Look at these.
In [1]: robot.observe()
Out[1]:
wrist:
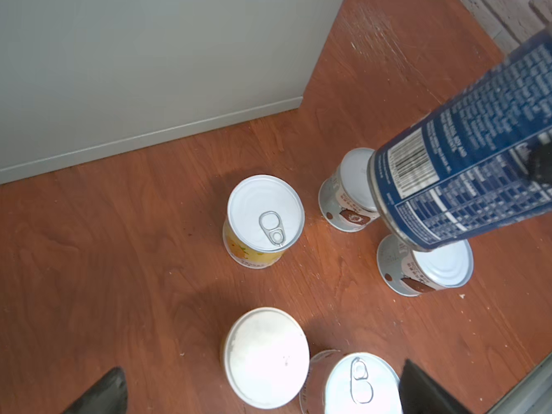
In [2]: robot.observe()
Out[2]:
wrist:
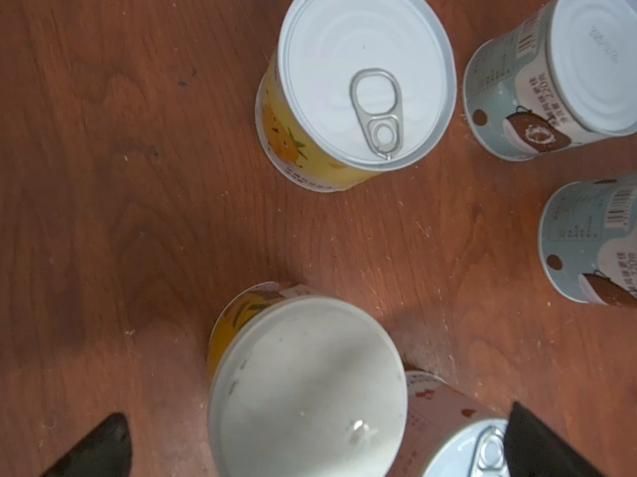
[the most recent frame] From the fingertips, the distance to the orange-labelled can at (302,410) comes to 0.03 m.
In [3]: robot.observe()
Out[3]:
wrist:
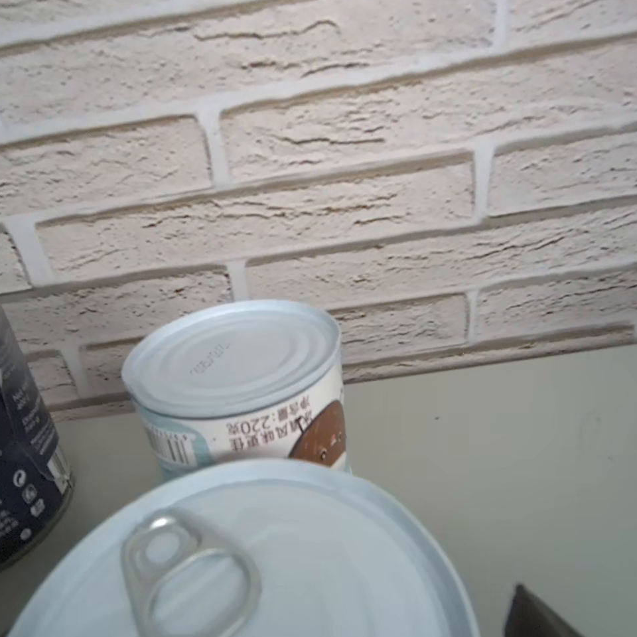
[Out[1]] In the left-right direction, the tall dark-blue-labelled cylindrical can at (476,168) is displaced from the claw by 0.12 m right.
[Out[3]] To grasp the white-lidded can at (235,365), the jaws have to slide left.
